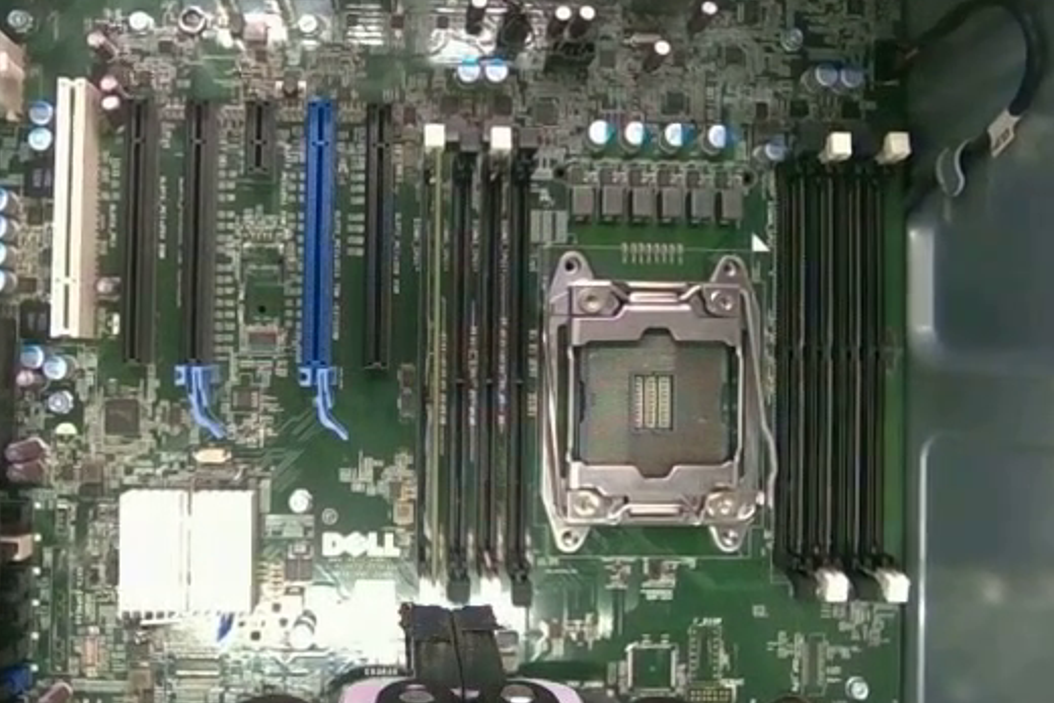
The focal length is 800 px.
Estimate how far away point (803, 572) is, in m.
0.270
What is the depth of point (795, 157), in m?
0.276
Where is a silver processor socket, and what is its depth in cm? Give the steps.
Position in the image: (657, 387)
Opposite edges: (657, 282), (657, 523)
Apparent size = 523 - 282 = 241 px
Real size ≈ 8.4 cm
Depth = focal length * real size / apparent size = 800 * 8.4 / 241 = 27.9 cm
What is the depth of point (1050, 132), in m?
0.228
